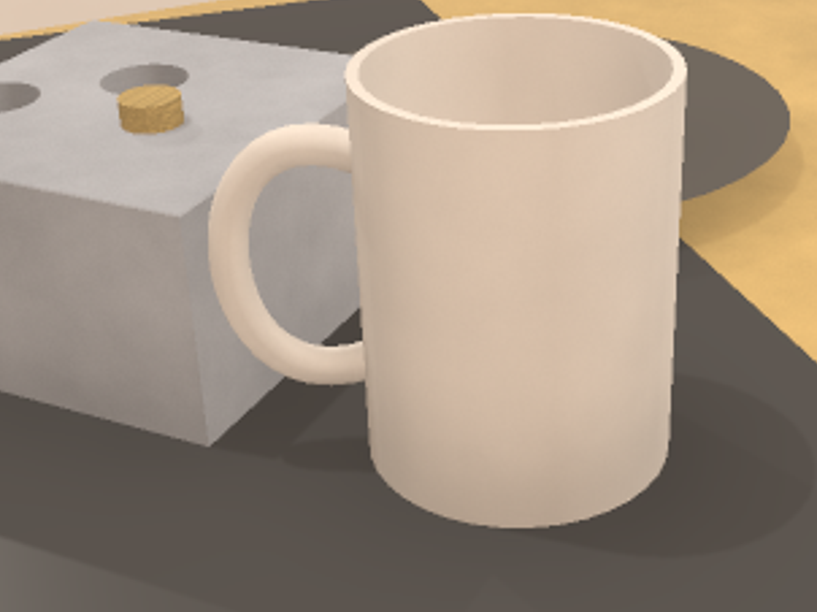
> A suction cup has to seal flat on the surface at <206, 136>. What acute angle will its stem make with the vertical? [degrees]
0 degrees
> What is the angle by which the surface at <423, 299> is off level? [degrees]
90 degrees
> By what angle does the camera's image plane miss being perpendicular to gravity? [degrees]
61 degrees
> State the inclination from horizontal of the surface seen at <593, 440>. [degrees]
90 degrees
